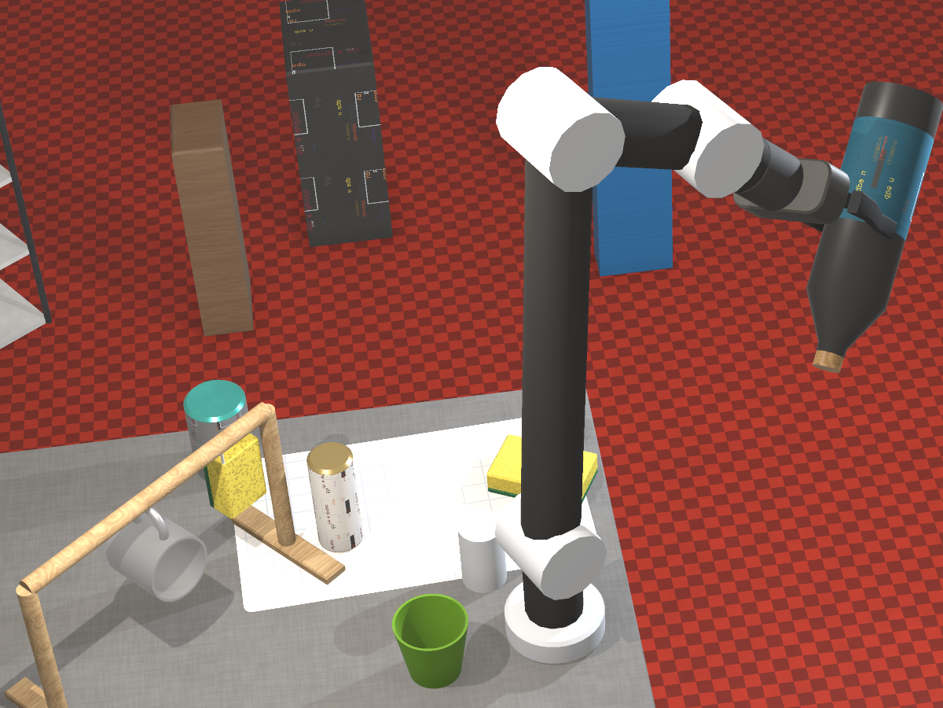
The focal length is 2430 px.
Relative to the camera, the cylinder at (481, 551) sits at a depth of 272 centimeters.
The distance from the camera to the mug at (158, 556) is 260 centimeters.
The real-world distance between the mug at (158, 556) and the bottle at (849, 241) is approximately 81 centimeters.
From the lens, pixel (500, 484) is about 287 centimeters away.
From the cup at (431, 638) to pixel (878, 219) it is 67 centimeters.
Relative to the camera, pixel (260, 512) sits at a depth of 287 centimeters.
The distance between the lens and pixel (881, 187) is 258 centimeters.
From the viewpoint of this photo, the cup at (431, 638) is 269 centimeters away.
